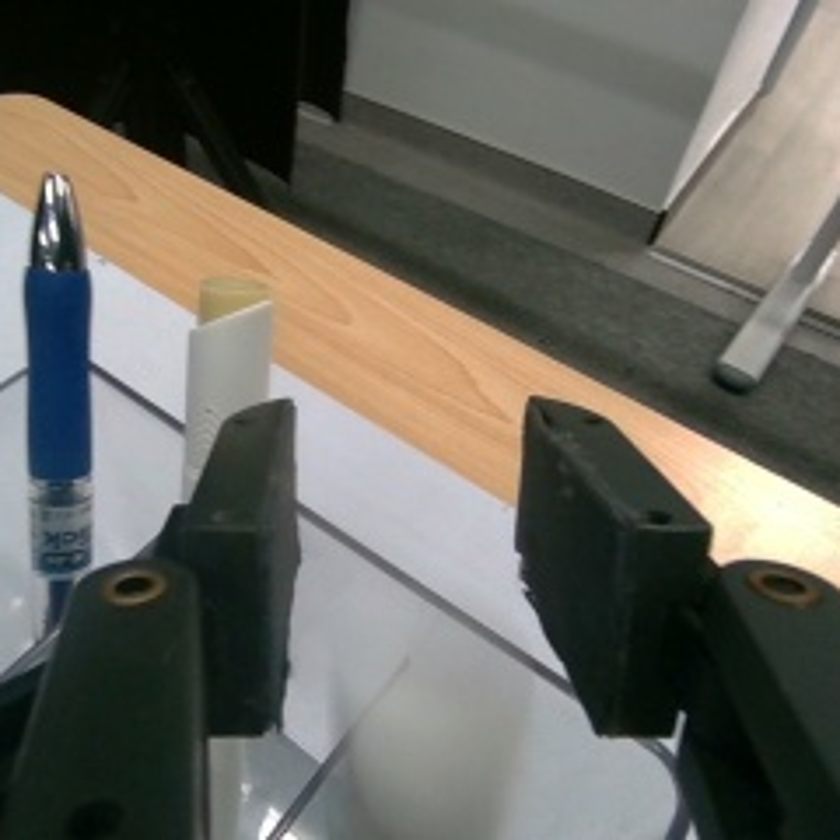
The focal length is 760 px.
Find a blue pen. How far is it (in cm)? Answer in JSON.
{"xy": [57, 278], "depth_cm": 13.1}
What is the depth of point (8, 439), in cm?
26.1
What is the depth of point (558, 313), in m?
1.384
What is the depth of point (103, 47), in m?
1.298
